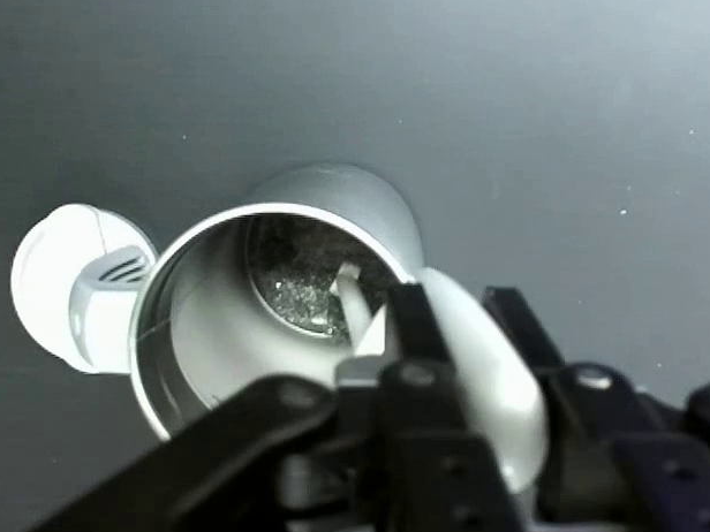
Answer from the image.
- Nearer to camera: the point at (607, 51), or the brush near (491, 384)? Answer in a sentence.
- Comparing the point at (607, 51) with the brush near (491, 384), the nearer to the camera is the brush near (491, 384).
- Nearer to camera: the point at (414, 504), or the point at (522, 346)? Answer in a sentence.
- Comparing the point at (414, 504) with the point at (522, 346), the nearer to the camera is the point at (414, 504).
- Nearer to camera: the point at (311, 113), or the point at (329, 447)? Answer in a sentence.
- Comparing the point at (311, 113) with the point at (329, 447), the nearer to the camera is the point at (329, 447).
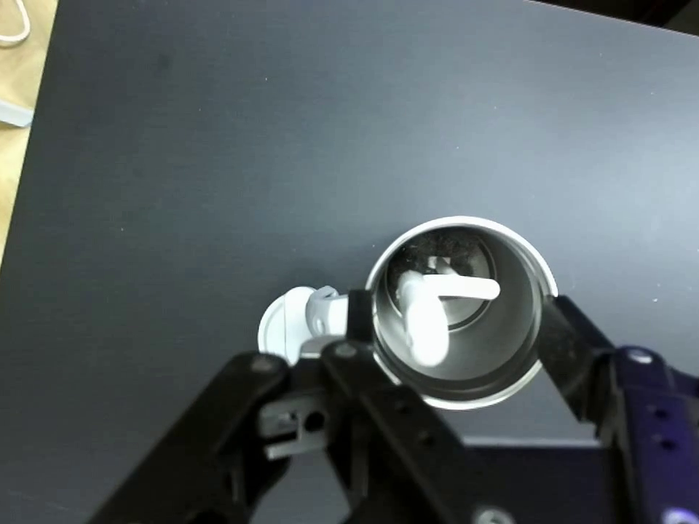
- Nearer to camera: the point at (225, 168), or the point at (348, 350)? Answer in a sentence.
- Comparing the point at (225, 168) with the point at (348, 350), the nearer to the camera is the point at (348, 350).
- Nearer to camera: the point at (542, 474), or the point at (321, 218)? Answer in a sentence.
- Comparing the point at (542, 474) with the point at (321, 218), the nearer to the camera is the point at (542, 474).
